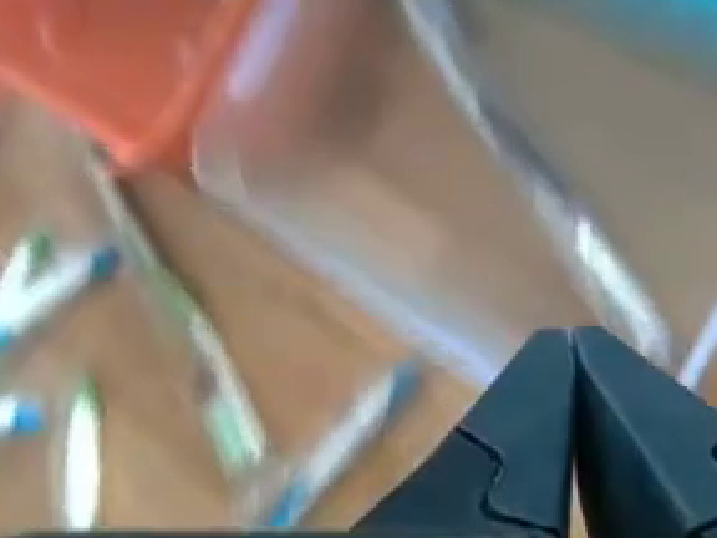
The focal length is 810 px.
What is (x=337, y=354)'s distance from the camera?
329mm

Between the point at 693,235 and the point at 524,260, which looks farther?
the point at 524,260

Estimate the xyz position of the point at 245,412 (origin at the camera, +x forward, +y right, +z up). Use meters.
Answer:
(0.341, -0.043, -0.057)

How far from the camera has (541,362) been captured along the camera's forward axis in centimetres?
9.0

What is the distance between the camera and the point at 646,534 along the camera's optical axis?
0.068 m

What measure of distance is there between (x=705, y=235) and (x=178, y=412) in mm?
232

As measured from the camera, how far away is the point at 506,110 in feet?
0.985

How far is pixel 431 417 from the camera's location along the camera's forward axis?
304 mm

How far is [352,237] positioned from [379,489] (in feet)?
0.320

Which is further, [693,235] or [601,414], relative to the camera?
[693,235]

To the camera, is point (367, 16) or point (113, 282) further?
point (113, 282)

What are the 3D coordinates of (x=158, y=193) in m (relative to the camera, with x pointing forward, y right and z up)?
(0.390, -0.089, 0.036)

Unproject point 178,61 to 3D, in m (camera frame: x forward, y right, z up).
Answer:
(0.385, -0.080, 0.096)

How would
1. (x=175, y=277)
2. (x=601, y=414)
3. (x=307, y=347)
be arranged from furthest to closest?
(x=175, y=277)
(x=307, y=347)
(x=601, y=414)

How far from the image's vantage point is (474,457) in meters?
0.069

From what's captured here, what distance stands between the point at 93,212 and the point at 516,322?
0.727 ft

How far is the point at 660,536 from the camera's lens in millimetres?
64

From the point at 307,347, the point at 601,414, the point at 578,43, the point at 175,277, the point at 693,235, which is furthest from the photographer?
the point at 175,277

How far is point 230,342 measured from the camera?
0.357 meters

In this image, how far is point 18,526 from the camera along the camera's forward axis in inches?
16.05

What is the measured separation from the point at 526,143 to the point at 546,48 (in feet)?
0.123

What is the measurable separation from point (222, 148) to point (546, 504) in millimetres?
240

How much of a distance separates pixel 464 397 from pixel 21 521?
0.750 ft
